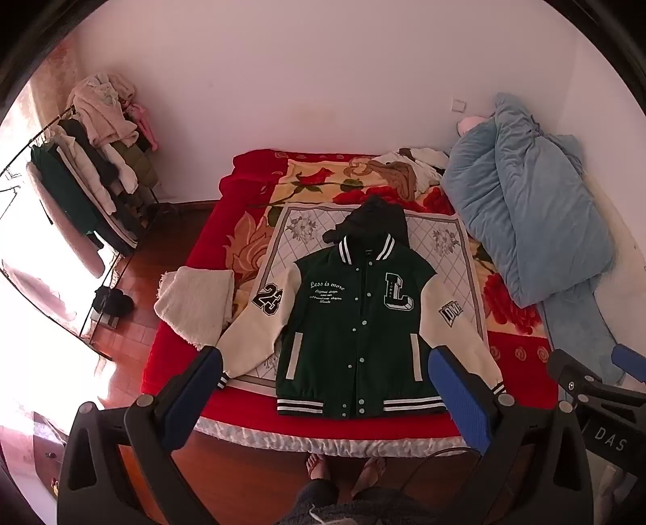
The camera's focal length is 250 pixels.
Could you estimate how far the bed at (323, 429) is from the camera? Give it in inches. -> The bed at (323, 429) sits about 22 in away.
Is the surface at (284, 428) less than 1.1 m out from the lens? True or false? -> true
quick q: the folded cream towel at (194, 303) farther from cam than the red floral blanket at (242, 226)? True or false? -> false
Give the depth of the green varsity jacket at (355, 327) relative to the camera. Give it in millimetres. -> Looks like 733 mm.
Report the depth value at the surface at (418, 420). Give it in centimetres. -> Looks like 56 cm.
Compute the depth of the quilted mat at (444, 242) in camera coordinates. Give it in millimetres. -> Roughly 929 mm.
